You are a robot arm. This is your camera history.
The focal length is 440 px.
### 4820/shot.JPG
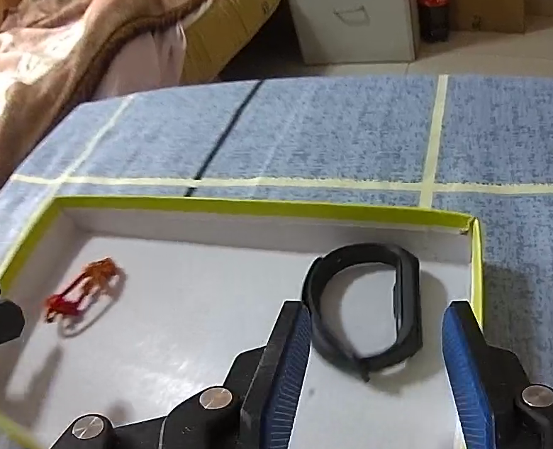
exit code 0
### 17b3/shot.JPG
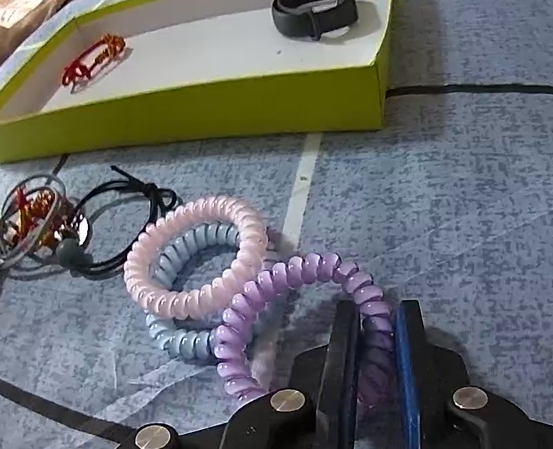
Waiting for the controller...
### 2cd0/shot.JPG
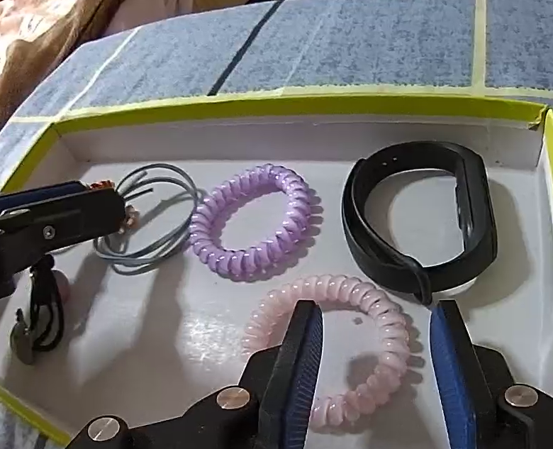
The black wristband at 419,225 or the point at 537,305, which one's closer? the point at 537,305
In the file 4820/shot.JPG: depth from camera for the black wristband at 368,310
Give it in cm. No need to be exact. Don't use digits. nineteen centimetres
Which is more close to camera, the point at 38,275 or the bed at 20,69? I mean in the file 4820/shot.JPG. the point at 38,275
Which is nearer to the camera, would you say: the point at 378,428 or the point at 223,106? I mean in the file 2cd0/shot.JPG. the point at 378,428
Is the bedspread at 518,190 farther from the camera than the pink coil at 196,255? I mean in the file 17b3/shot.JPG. no
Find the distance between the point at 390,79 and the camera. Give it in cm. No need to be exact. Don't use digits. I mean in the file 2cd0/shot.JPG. twenty-one centimetres
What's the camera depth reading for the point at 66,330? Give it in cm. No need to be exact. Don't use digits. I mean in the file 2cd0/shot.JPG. eighteen centimetres
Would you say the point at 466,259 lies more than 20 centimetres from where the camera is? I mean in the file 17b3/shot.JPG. no
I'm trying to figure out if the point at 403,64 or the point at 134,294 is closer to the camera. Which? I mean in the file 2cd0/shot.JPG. the point at 134,294
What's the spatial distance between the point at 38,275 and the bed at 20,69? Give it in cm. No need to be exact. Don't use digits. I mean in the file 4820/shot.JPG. ninety-nine centimetres
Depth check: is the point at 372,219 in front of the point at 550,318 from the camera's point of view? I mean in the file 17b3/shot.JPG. no
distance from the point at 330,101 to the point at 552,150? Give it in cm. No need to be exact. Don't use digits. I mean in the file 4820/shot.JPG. sixteen centimetres
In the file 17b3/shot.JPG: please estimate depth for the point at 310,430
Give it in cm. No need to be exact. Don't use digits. eight centimetres
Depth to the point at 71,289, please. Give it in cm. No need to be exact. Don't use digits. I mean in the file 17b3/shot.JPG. seventeen centimetres
